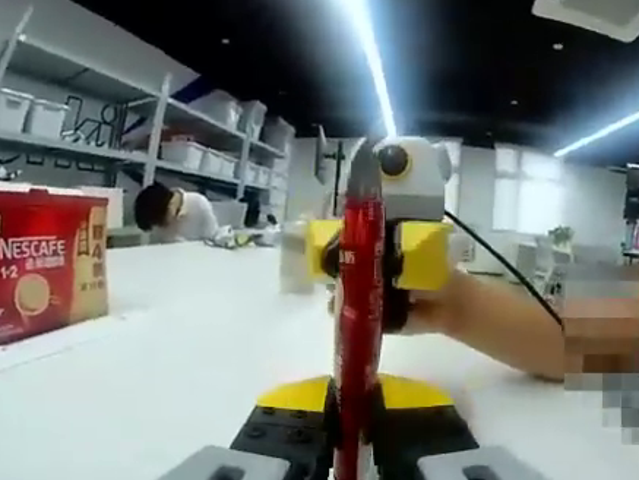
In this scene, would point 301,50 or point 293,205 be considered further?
point 293,205

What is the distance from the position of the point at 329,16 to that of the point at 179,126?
73.47 inches

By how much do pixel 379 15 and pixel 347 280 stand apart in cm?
277.3

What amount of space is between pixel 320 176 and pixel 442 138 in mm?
3663

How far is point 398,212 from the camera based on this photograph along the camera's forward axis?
0.677ft

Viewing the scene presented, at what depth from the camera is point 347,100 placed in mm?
4048

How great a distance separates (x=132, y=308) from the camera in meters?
0.412

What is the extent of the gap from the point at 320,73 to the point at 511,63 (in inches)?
85.81

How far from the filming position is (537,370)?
0.234m

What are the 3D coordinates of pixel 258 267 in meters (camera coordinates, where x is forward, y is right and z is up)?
(0.883, -0.179, -0.078)

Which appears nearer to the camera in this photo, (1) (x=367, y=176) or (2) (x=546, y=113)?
(1) (x=367, y=176)

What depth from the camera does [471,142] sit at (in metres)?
4.617

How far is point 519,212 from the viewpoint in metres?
4.345

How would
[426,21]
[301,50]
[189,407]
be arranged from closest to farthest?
[189,407]
[426,21]
[301,50]

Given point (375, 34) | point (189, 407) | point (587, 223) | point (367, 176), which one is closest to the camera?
point (367, 176)

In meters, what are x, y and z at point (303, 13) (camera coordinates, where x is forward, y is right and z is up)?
(2.156, -0.215, 1.944)

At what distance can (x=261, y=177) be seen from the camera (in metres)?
3.966

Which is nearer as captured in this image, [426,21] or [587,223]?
[426,21]

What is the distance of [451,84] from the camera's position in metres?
3.062

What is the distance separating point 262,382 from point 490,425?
8.18 inches

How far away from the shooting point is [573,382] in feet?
0.692

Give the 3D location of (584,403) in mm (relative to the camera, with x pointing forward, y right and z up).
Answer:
(183, 247, -164)

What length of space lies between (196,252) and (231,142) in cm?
287.1
